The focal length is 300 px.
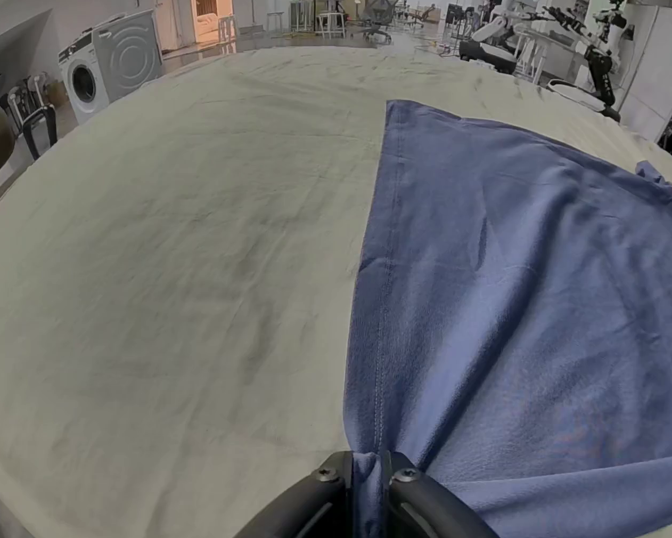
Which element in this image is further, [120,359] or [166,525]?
[120,359]

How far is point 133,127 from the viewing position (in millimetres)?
415

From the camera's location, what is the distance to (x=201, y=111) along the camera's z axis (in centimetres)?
40.7

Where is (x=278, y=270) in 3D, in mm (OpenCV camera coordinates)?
(-35, 1, 187)

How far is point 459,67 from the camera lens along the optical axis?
0.680 m

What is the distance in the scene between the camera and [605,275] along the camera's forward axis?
0.179 meters

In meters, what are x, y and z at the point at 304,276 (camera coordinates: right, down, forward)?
(-0.019, 0.004, 0.184)

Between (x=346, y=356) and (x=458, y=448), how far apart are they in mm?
71

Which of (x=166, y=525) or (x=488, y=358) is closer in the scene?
(x=166, y=525)

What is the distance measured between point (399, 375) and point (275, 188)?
18.0 cm

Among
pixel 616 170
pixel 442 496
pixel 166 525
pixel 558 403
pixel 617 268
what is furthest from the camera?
pixel 616 170

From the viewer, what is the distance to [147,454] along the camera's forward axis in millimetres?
114

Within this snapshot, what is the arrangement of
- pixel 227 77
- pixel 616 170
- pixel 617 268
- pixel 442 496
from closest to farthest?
pixel 442 496 < pixel 617 268 < pixel 616 170 < pixel 227 77

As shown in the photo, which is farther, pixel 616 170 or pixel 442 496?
pixel 616 170

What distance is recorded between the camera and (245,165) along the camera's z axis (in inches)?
10.82

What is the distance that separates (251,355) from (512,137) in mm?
389

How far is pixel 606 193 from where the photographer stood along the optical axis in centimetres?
28.3

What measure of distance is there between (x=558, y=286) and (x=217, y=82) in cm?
67.4

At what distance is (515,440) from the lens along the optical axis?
109 millimetres

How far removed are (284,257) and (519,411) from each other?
0.165 m

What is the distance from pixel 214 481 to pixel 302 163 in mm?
254

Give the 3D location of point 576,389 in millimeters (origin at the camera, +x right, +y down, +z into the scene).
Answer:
(137, 63, 126)

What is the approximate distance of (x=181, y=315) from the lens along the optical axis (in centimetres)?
16.7
